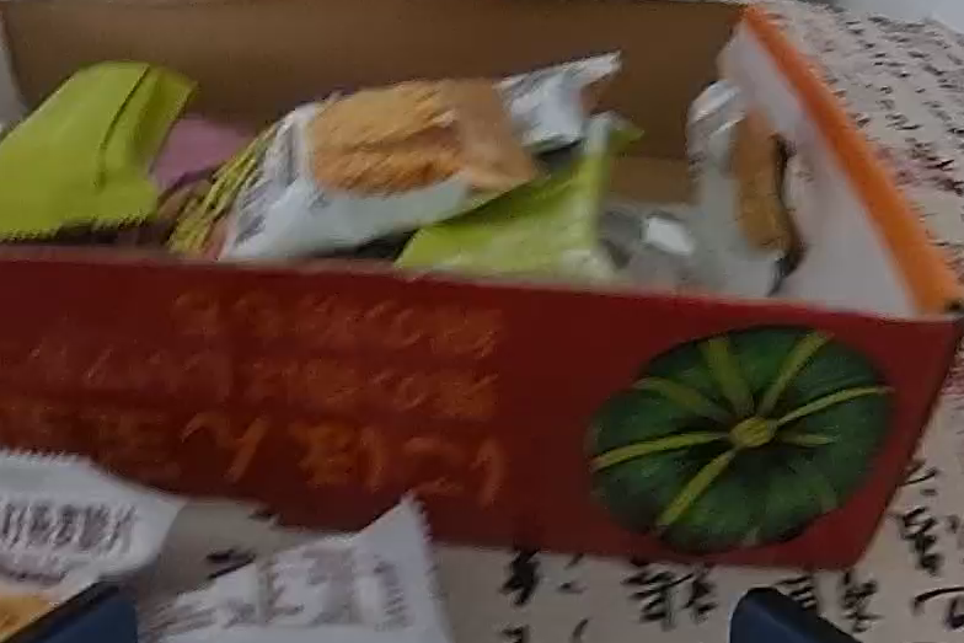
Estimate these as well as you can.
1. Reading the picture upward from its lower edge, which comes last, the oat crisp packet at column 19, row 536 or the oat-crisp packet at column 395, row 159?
The oat-crisp packet
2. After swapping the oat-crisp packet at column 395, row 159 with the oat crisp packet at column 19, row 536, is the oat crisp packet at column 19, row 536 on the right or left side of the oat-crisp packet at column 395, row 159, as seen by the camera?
Right
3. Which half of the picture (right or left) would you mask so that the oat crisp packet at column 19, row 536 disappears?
Left
